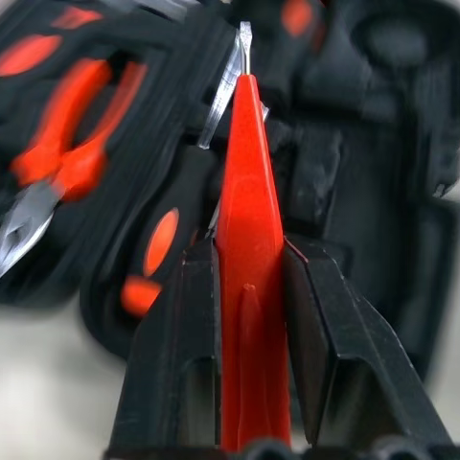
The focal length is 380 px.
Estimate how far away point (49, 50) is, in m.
0.22
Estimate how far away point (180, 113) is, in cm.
19.2
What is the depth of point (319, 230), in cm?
16.7
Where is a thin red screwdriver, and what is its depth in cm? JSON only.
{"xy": [245, 220], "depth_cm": 9.3}
